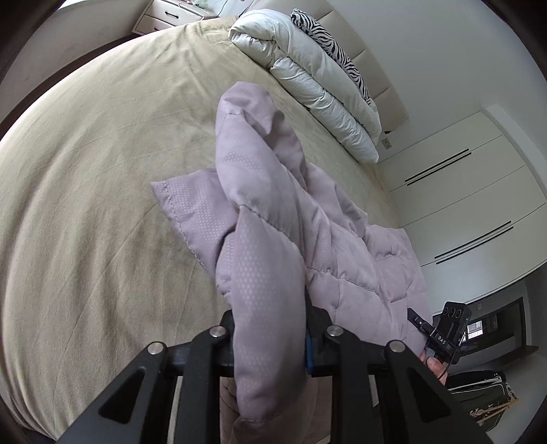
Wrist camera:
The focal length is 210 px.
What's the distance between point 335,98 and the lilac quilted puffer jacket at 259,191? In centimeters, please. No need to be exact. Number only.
93

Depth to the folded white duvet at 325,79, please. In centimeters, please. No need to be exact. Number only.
67

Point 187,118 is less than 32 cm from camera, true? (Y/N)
Y

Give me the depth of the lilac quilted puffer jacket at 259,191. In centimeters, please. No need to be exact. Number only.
9

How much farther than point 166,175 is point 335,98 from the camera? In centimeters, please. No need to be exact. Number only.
57

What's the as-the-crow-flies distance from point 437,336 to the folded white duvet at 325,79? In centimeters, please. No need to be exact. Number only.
93

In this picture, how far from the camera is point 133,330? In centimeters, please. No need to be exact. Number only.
12

